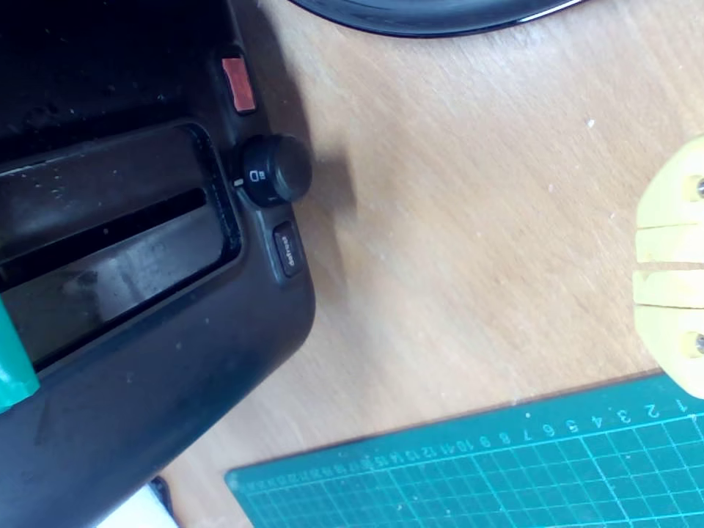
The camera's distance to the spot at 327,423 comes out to 43.2 cm.
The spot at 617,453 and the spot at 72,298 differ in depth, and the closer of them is the spot at 72,298.
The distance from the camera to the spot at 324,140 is 33.4 cm.
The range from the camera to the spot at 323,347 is 40.3 cm.
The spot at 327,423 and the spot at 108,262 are 26.1 cm apart.
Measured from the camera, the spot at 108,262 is 21.8 cm away.
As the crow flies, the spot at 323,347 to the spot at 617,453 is 20.0 cm.
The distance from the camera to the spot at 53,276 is 19.9 cm.
